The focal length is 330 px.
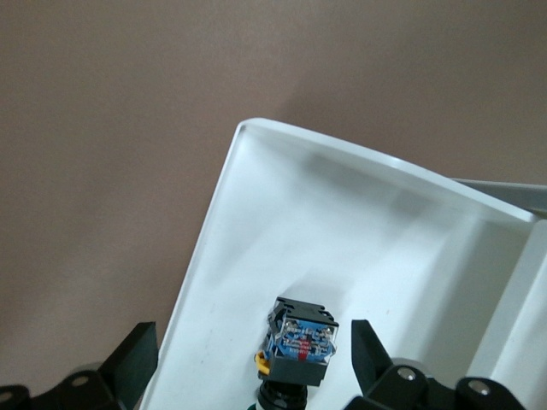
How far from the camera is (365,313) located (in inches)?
9.02

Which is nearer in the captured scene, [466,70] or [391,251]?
[391,251]

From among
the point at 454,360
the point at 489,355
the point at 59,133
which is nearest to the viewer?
the point at 489,355

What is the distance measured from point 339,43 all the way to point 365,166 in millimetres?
145

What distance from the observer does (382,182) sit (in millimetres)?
209

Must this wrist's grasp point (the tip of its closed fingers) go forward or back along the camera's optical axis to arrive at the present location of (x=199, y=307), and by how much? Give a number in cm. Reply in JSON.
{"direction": "forward", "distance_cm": 3.9}

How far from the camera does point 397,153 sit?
29.3 cm

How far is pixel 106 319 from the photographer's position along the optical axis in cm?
27.0

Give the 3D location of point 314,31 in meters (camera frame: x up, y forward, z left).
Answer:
(0.141, 0.264, -0.032)

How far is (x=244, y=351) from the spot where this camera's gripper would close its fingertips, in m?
0.06

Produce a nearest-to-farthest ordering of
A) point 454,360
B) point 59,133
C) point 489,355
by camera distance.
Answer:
point 489,355
point 454,360
point 59,133

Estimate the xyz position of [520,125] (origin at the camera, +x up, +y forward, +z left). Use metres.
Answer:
(0.076, 0.309, -0.231)

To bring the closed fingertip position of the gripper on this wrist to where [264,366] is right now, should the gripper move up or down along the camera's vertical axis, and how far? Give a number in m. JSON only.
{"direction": "down", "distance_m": 0.034}

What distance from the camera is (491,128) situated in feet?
1.00

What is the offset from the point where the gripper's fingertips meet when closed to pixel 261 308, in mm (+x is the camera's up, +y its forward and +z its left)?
(-7, 50, -2)

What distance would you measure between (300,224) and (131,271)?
151 millimetres

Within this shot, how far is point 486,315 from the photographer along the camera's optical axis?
19.0 centimetres

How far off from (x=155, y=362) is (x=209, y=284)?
6.0cm

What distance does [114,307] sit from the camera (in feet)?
0.89

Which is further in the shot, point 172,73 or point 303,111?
point 303,111

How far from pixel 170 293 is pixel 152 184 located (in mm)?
92

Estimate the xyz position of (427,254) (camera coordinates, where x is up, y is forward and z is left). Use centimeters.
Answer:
(-3.2, 22.2, -10.3)

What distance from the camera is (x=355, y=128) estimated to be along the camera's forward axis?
0.28 m

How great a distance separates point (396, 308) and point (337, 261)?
0.181 feet

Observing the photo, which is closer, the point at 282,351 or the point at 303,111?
the point at 282,351

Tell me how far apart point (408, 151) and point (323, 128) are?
0.270 feet

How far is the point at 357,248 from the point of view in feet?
0.73
